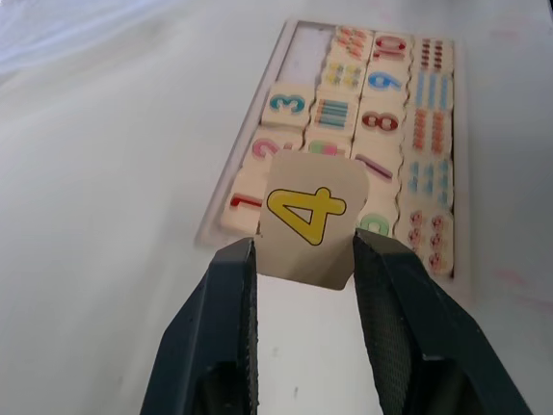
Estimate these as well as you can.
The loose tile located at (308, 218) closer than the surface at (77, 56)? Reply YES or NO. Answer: YES.
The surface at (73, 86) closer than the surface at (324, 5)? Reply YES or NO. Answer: YES.
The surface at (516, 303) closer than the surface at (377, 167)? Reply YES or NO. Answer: YES.
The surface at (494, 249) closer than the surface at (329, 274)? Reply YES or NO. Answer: NO.
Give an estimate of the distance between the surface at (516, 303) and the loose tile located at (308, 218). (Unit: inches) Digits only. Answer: 5.3
